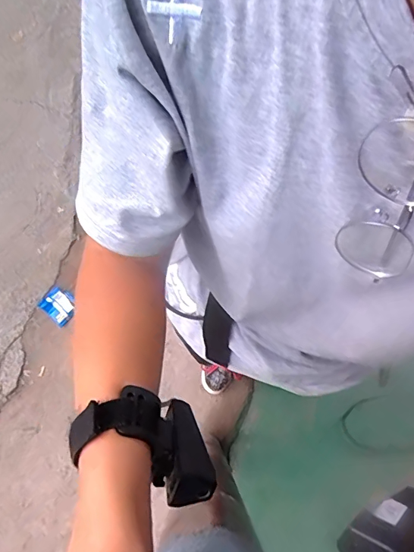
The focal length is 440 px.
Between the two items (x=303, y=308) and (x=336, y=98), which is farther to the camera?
(x=303, y=308)

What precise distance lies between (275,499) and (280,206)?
1294 millimetres

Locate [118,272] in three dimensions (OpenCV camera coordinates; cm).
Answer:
(-7.3, -0.3, 36.2)

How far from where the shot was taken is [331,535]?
1.28 m

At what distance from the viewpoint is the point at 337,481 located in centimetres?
135.0

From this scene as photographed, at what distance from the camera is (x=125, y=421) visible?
27.0cm

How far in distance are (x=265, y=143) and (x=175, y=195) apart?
7.7 cm

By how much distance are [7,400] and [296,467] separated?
3.258ft

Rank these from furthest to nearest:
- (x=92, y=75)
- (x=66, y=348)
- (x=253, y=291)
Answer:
(x=66, y=348), (x=253, y=291), (x=92, y=75)

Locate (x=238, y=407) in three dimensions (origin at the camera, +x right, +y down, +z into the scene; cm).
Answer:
(10.5, 43.7, 145.4)

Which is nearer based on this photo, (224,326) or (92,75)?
(92,75)

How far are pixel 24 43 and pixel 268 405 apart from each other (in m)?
1.67

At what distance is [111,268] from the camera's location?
36.4 cm

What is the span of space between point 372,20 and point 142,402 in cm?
24.4

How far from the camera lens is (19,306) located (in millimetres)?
1572

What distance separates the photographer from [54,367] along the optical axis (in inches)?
59.91

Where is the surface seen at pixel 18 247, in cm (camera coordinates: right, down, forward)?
(-69.4, -10.3, 160.5)

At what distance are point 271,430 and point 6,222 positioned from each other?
1215mm

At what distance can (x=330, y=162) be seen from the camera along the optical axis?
0.24 meters

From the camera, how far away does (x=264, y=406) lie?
1461 millimetres

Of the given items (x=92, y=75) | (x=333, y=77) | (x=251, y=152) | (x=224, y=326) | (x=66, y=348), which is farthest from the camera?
(x=66, y=348)

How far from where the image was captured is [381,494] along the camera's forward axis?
131.8 centimetres

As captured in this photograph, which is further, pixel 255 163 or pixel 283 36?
pixel 255 163
